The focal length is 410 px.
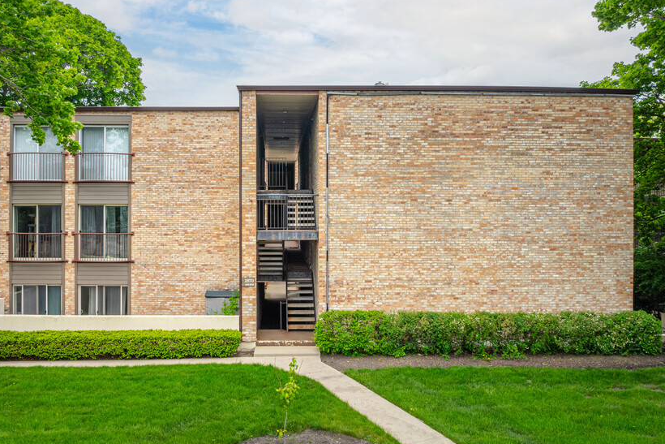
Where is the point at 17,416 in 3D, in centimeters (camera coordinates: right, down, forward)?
(-551, 340, 679)

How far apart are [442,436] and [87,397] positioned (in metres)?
6.58

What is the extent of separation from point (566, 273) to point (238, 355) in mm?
9574

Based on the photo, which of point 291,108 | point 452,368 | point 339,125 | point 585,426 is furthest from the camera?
point 291,108

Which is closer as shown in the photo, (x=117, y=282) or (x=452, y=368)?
(x=452, y=368)

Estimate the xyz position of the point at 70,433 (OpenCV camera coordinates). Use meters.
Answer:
(-4.18, 3.35, 6.25)

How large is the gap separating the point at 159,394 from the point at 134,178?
8212 millimetres

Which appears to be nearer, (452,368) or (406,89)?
(452,368)

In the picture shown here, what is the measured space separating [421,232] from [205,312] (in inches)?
292

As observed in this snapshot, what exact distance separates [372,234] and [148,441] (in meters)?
7.70

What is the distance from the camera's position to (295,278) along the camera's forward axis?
15.3m

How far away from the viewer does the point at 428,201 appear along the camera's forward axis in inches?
480

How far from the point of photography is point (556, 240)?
12494 millimetres

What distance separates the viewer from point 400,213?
477 inches

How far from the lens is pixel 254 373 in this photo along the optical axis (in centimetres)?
921

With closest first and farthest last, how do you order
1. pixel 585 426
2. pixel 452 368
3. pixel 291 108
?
1. pixel 585 426
2. pixel 452 368
3. pixel 291 108

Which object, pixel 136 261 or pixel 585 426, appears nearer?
pixel 585 426

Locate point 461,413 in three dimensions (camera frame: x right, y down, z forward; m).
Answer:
(2.25, 3.38, 7.53)

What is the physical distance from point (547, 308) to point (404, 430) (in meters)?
7.52

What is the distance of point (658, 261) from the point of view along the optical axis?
16137mm

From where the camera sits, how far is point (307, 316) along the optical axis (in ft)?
44.8

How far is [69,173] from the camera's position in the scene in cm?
1369

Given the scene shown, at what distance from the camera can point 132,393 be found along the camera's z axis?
7.96m
